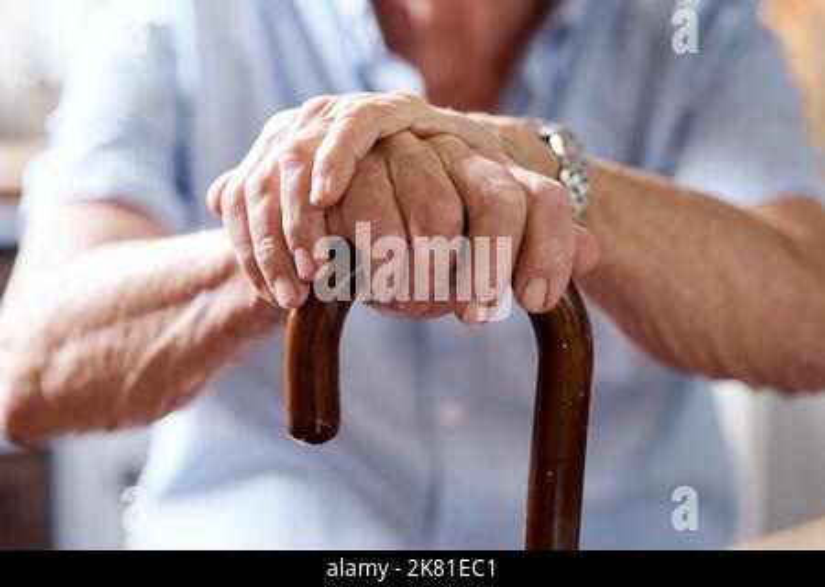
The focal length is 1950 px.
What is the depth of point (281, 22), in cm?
144.1
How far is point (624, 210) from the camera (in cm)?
112.7
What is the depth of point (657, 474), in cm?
140.2
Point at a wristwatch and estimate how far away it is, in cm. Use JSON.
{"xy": [569, 164], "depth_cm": 106.1}
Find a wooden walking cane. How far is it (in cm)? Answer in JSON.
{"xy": [547, 417], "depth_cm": 80.1}
